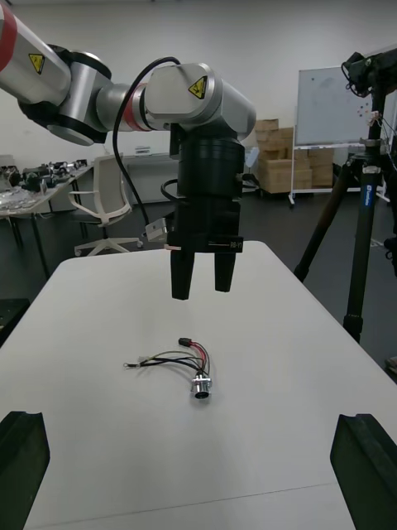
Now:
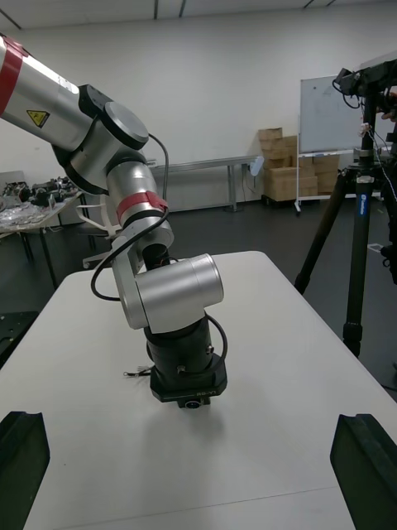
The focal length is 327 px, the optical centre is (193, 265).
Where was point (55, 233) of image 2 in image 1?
[46, 220]
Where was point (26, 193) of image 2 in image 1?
[16, 177]
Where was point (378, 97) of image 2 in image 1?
[388, 84]
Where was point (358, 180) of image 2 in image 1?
[364, 170]
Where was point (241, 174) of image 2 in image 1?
hidden
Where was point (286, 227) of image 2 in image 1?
[280, 219]
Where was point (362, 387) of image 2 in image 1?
[371, 380]
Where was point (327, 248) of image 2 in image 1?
[321, 241]
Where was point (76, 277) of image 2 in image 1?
[70, 264]
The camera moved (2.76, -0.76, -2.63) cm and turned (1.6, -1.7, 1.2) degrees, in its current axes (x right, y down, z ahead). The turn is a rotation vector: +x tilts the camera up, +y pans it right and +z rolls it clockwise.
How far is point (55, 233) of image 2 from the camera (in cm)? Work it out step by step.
Match in image 1: (46, 220)
Lens distortion: small
Without the rotation = (46, 220) rotated by (-1.6, 1.7, -1.2) degrees = (57, 233)
Shift in x = 57 − 55 = 2 px, too small to triangulate
Depth by eye ≈ 456.1 cm
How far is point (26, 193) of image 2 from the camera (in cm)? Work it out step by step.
Match in image 1: (16, 177)
Lens distortion: small
Without the rotation = (16, 177) rotated by (-1.6, 1.7, -1.2) degrees = (28, 192)
Shift in x = 28 − 26 = 2 px, too small to triangulate
Depth by eye ≈ 290.5 cm
